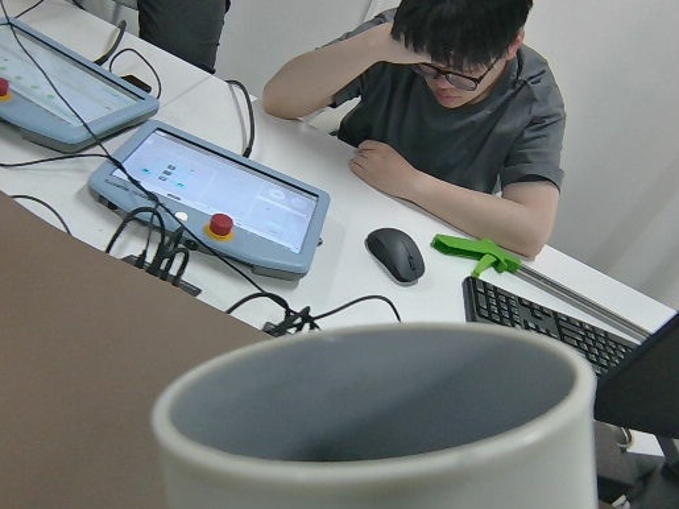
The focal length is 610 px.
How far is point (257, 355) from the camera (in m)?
0.146
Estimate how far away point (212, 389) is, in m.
0.135
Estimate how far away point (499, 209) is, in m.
1.077
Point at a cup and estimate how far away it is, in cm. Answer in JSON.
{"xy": [398, 445], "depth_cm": 15.4}
